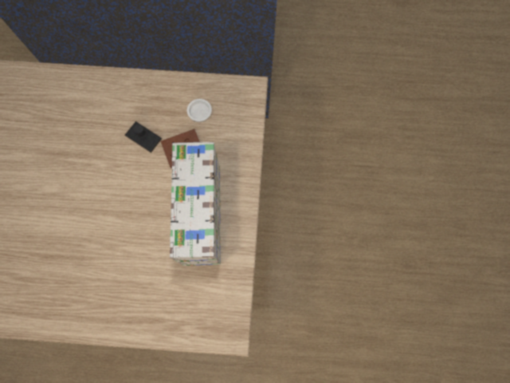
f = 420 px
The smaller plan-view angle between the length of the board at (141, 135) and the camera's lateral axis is 34°.
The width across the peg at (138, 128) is 0.020 metres.
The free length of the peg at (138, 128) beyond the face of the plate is 0.019 metres.
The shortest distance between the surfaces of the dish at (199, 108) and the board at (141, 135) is 0.074 metres.
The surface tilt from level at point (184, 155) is 0°.
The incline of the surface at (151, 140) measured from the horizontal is 0°.
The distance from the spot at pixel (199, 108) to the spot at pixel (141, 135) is 0.137 metres.
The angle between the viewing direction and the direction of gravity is 15°.
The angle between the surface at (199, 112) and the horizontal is 0°.
